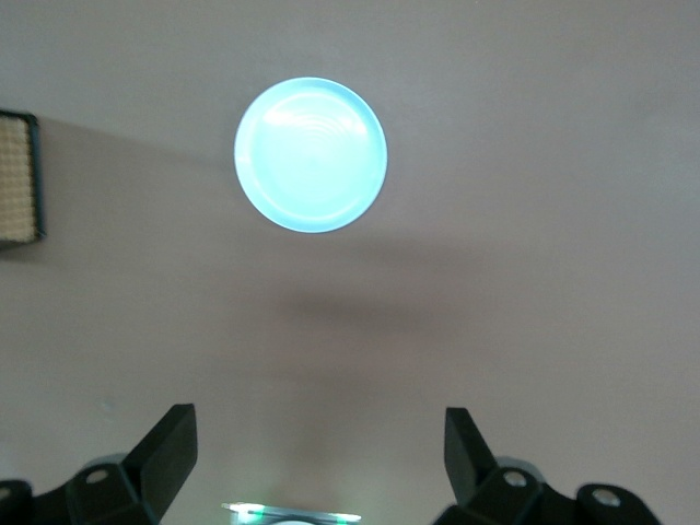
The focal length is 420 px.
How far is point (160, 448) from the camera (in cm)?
12.1
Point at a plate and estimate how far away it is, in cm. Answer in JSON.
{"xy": [311, 153], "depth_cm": 52.9}
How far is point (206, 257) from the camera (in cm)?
56.4
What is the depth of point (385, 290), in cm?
57.5
